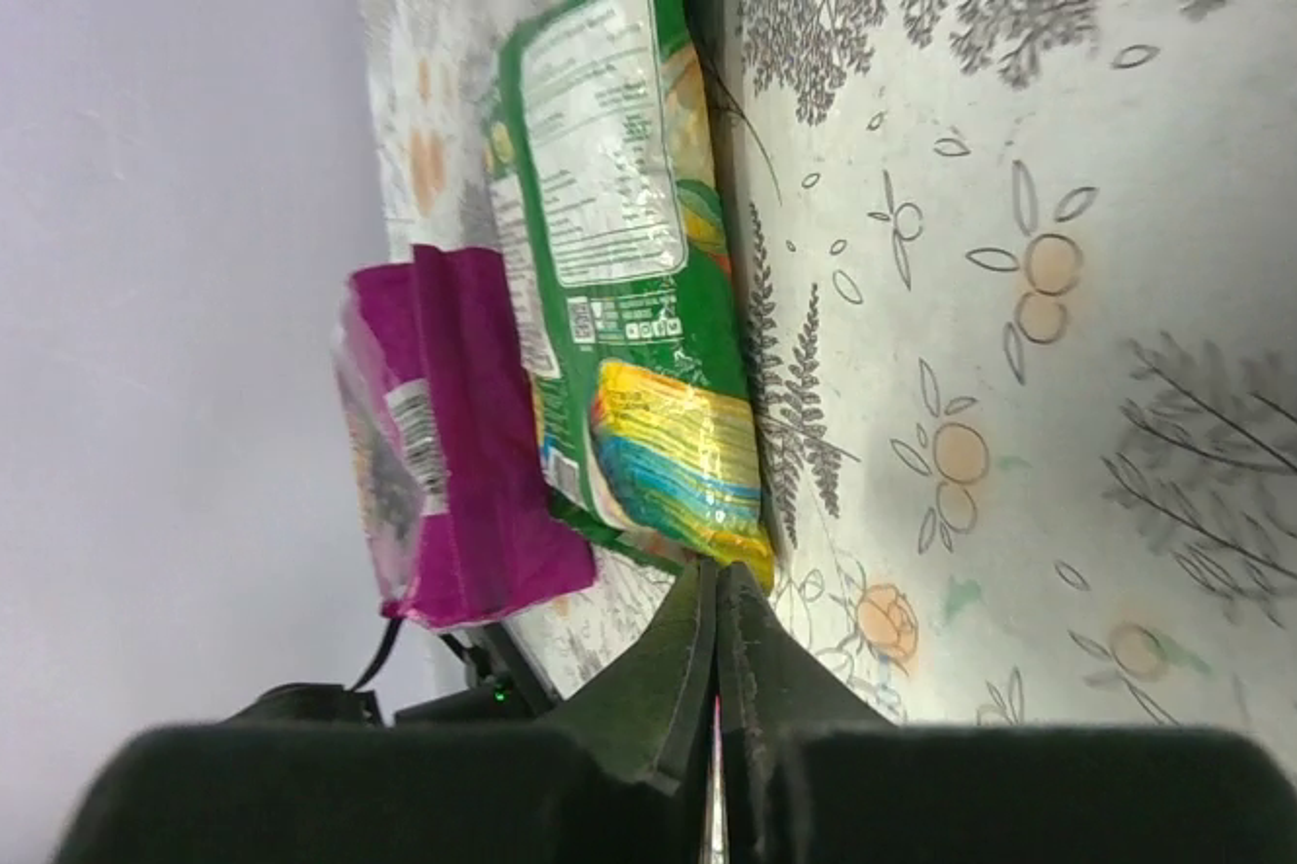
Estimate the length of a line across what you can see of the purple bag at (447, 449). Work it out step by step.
Physical size ≈ 12.8 cm
Endpoints: (390, 265), (499, 617)
Size in the image = sqrt((499 - 390)^2 + (617 - 265)^2) = 368 px
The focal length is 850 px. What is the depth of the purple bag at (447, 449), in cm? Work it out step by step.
Distance from the camera = focal length * physical size / size in the image = 850 * 12.8 / 368 = 29.6 cm
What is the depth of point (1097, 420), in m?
0.12
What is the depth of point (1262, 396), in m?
0.10
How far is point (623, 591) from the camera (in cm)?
30.1
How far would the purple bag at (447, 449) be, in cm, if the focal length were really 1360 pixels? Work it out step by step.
Distance from the camera = focal length * physical size / size in the image = 1360 * 12.8 / 368 = 47.3 cm
